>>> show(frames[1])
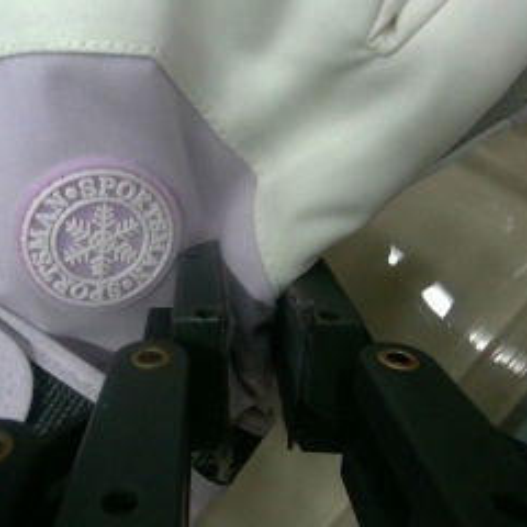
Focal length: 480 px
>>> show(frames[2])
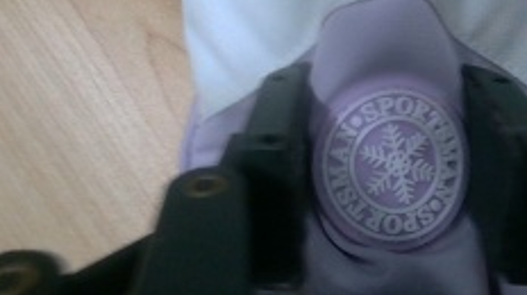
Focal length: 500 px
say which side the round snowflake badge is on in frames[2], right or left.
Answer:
right
